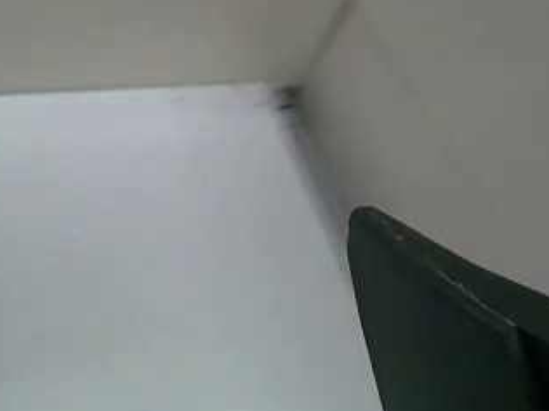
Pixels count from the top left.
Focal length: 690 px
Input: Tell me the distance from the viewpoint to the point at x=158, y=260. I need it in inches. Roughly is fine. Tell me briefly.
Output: Roughly 24 inches.
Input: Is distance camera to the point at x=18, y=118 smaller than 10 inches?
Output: no
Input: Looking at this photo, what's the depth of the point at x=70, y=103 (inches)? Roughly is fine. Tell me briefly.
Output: 26 inches, roughly.
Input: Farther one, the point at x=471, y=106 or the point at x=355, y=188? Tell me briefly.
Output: The farther one is the point at x=355, y=188.
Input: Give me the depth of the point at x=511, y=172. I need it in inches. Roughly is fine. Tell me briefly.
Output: Estimated at 22 inches.
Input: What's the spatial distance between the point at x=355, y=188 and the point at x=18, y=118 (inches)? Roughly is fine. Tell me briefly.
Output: About 14 inches, straight-line.
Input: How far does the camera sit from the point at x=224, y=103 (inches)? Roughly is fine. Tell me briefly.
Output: Maybe 29 inches.
